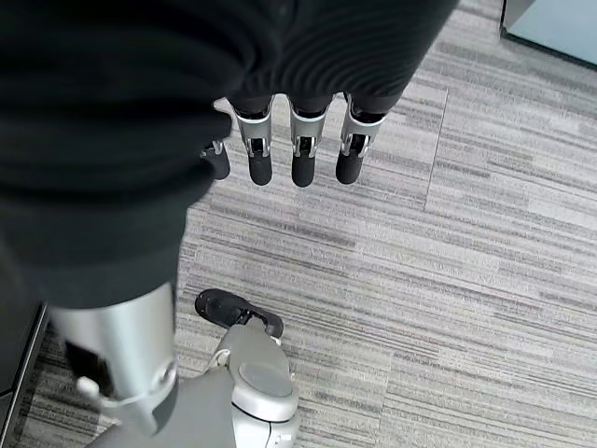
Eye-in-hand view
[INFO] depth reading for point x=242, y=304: 592 mm.
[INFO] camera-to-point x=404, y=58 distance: 75 mm.
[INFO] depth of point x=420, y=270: 628 mm.
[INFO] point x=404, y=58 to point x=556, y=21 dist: 909 mm.
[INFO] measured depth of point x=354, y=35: 68 mm.
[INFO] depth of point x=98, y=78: 41 mm.
